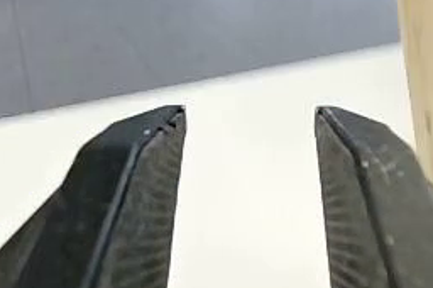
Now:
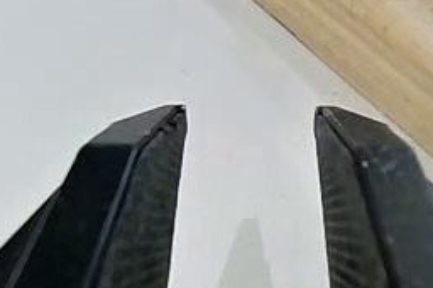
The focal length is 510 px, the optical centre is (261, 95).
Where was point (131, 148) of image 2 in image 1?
on the gripper
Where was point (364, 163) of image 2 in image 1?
on the gripper
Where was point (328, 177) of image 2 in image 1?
on the gripper
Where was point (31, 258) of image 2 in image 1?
on the gripper
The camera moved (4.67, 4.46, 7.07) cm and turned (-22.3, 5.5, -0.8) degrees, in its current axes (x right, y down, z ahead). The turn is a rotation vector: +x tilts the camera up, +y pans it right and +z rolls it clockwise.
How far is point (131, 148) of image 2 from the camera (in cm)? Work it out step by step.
Match in image 1: it moves with the camera, so can't triangulate
Depth ≈ 7.4 cm
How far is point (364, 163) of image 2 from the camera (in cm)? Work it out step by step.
Match in image 1: it moves with the camera, so can't triangulate
Depth ≈ 7.0 cm
